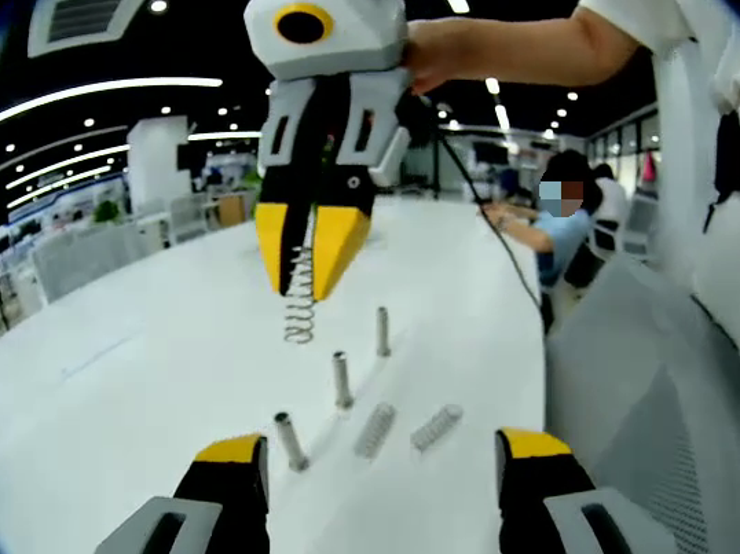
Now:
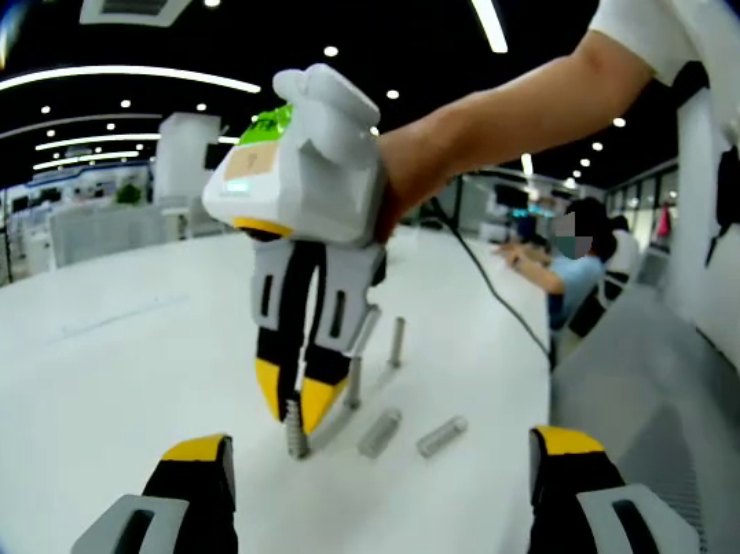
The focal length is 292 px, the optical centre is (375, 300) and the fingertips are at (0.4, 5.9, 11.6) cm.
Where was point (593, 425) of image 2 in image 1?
[588, 401]
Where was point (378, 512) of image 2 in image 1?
[376, 515]
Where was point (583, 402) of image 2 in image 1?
[579, 376]
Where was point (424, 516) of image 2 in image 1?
[423, 513]
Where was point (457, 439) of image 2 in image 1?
[452, 427]
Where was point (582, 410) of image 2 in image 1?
[577, 385]
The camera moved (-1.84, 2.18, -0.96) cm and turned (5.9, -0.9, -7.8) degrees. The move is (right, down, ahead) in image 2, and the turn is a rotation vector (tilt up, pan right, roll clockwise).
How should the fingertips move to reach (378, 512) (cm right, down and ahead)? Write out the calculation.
In image 1: (376, 515)
Lens distortion: too large to triangulate
Estimated depth: about 15.7 cm
Right of the camera: about 0.2 cm
Down from the camera: about 14.1 cm
From the fingertips = (right, down, depth) - fingertips = (0.2, 14.1, 15.7) - (0.4, 5.9, 11.6) = (-0.2, 8.2, 4.1) cm
Would the fingertips close on that exact spot? no
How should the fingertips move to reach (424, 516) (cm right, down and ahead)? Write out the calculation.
In image 1: (423, 513)
Lens distortion: too large to triangulate
Estimated depth: about 15.5 cm
Right of the camera: about 3.3 cm
Down from the camera: about 14.6 cm
From the fingertips = (right, down, depth) - fingertips = (3.3, 14.6, 15.5) - (0.4, 5.9, 11.6) = (2.9, 8.7, 3.9) cm
Would the fingertips close on that exact spot? no
